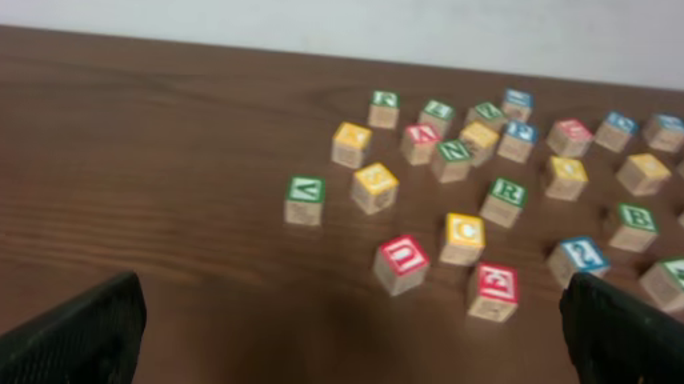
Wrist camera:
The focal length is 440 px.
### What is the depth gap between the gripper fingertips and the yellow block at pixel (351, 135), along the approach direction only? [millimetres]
322 mm.

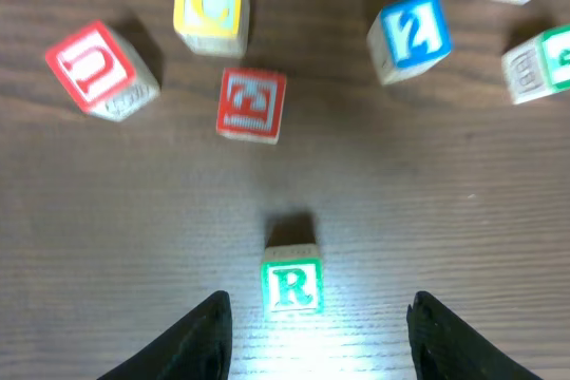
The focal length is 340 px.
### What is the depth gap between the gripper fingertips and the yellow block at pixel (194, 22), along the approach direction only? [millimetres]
102 mm.

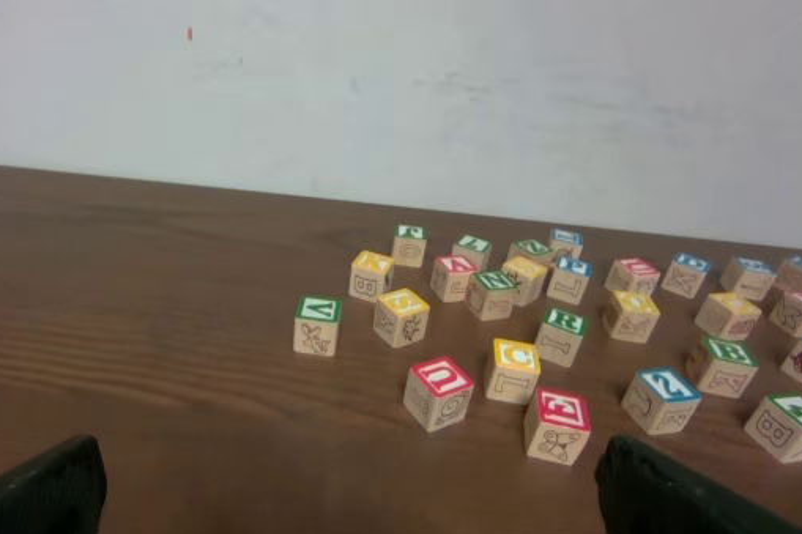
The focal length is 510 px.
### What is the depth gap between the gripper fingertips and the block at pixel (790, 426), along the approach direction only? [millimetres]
174 mm.

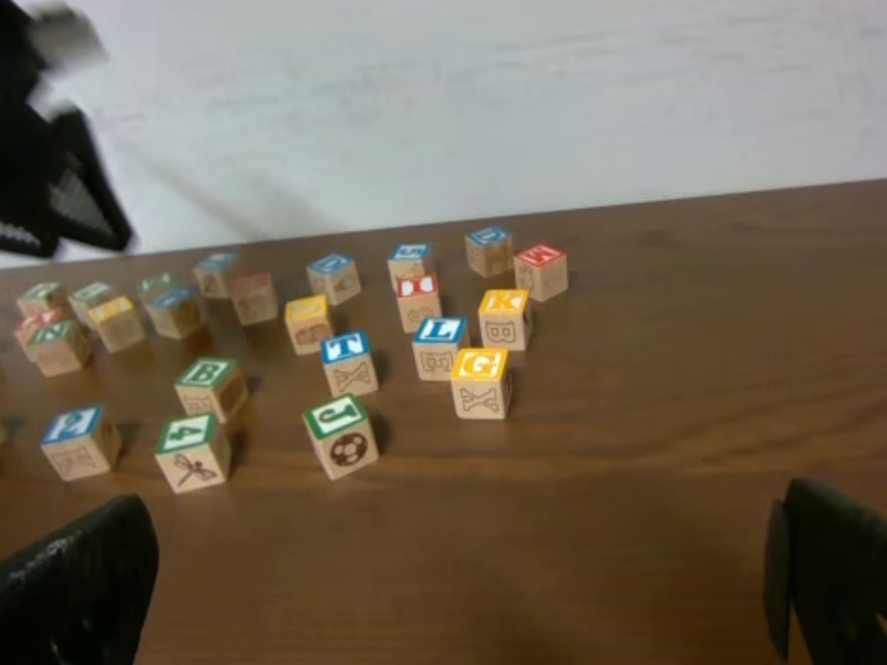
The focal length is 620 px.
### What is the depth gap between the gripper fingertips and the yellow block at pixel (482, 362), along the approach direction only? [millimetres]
242 mm.

